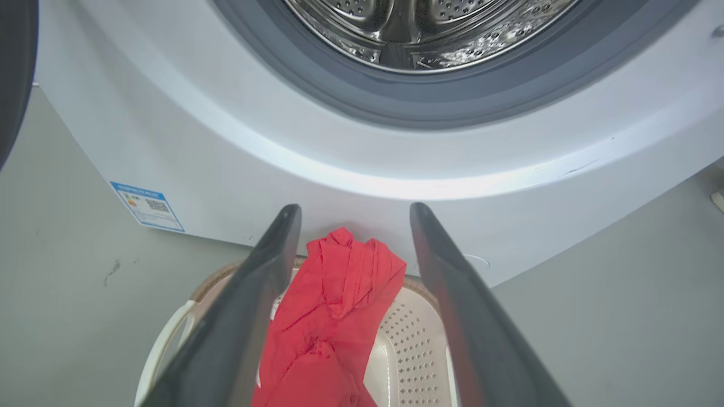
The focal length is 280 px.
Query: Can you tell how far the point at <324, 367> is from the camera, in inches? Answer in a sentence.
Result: Its depth is about 12.0 in.
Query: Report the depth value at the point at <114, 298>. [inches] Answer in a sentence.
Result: The point at <114, 298> sits about 15.3 in away.
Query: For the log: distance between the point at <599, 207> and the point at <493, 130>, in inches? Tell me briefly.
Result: 6.2 in
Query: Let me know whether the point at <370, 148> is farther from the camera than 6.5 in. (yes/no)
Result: yes
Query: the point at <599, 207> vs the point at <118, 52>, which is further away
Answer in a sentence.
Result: The point at <599, 207> is more distant.
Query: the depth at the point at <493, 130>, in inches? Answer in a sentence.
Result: It's 10.0 in away.
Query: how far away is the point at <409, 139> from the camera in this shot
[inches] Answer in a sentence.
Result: The depth is 10.6 in.
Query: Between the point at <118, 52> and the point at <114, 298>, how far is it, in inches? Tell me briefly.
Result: Roughly 14.2 in.
